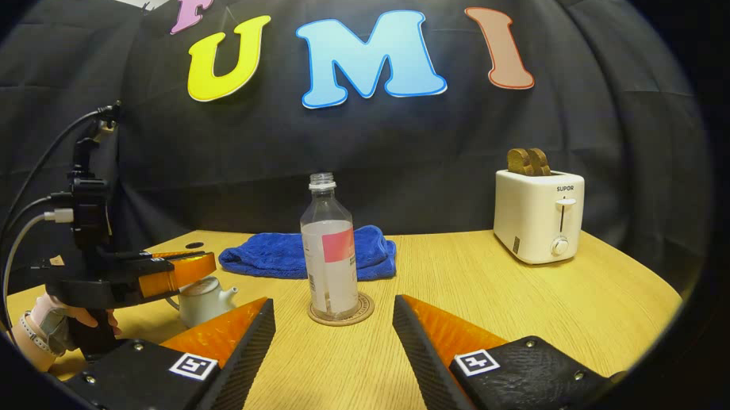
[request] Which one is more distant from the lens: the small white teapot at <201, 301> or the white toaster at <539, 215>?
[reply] The white toaster.
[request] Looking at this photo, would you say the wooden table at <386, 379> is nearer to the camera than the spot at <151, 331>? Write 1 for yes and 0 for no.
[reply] 1
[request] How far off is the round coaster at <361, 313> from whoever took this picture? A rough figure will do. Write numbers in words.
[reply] Eleven inches.
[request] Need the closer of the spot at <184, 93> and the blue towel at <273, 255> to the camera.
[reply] The blue towel at <273, 255>.
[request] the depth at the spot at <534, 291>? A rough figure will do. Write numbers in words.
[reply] Eleven inches.
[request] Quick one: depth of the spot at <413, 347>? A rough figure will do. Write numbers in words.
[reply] Four inches.
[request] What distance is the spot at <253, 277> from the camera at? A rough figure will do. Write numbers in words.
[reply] Sixteen inches.
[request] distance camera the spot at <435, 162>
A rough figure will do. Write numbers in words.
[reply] Twenty-two inches.
